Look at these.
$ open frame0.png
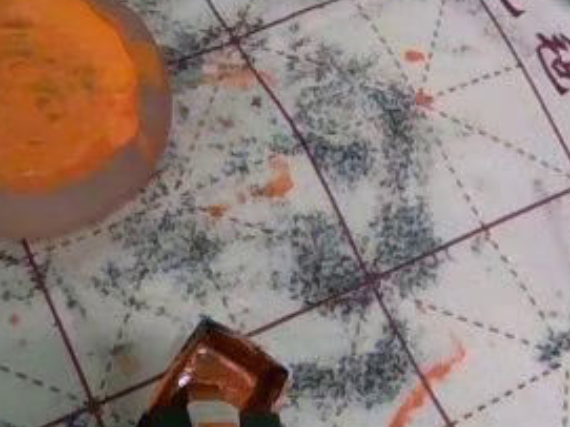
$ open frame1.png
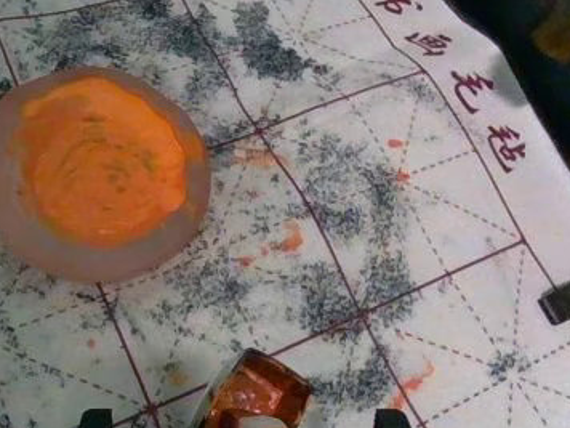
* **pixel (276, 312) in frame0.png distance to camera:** 0.262m.
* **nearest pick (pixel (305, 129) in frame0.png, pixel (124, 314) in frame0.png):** Pixel (124, 314) in frame0.png.
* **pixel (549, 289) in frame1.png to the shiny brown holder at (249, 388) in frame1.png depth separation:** 0.098m.
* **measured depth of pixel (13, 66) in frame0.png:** 0.257m.
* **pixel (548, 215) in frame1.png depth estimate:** 0.325m.
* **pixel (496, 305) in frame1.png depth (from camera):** 0.294m.
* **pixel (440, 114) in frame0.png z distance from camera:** 0.306m.
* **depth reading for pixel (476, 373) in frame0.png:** 0.275m.
